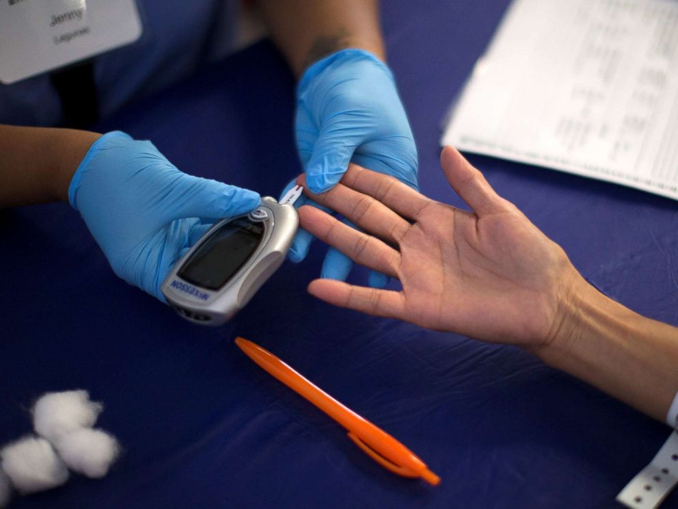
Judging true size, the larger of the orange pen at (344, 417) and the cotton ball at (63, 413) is the orange pen.
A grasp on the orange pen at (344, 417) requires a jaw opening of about 10 millimetres.
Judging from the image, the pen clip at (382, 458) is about 42 millimetres long.
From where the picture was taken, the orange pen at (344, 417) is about 485 millimetres away.
